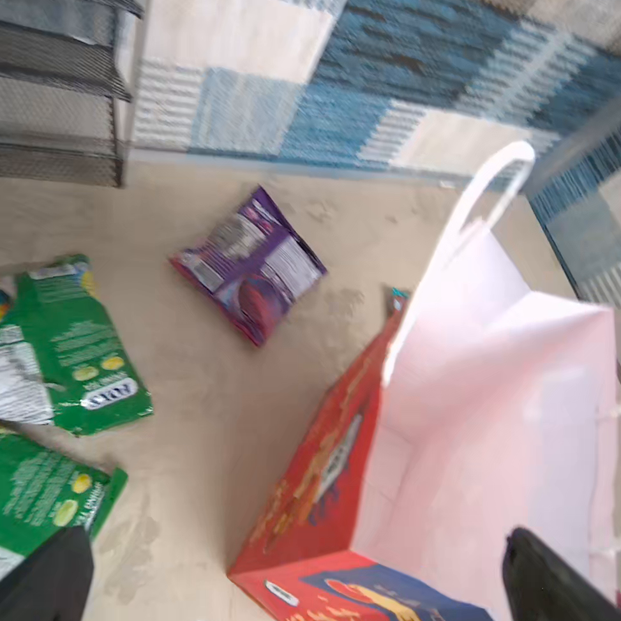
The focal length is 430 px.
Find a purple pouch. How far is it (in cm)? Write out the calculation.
Position in the image: (249, 261)
Edges: (217, 226), (293, 303)
Size in pixels = √((293 - 217)² + (303 - 226)²) = 108 px
Real size ≈ 11.9 cm
Depth = focal length × real size / size in pixels = 430 × 11.9 / 108 = 47.4 cm
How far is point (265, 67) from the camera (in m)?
0.507
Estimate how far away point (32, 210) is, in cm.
44.0
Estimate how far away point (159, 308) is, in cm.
44.9
